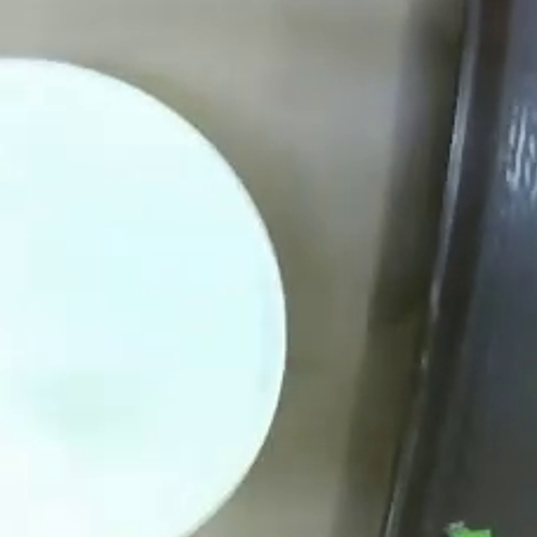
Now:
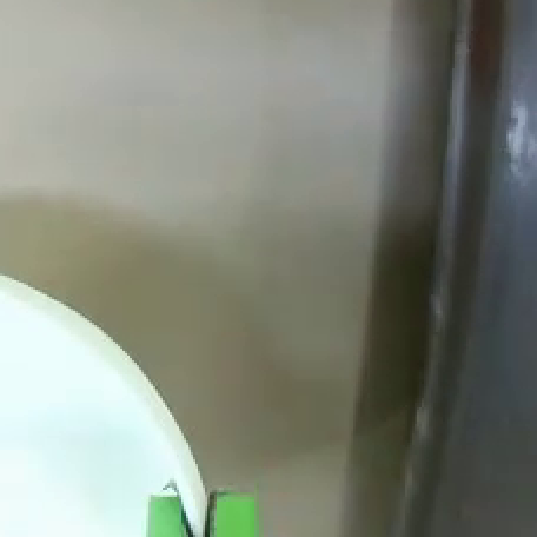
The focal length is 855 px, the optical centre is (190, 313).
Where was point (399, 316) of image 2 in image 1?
[411, 221]
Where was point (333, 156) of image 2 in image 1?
[352, 61]
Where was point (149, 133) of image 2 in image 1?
[178, 30]
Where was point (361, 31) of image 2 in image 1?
out of view
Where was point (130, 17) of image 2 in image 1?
out of view
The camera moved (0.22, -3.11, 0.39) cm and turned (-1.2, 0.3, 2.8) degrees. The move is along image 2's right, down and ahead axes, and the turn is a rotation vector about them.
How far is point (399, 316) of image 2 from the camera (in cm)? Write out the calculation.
Match in image 1: (411, 221)
Lens distortion: too large to triangulate
Estimated depth ≈ 20.6 cm
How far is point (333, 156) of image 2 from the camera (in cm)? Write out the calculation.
Match in image 1: (352, 61)
Lens distortion: too large to triangulate
Estimated depth ≈ 19.5 cm
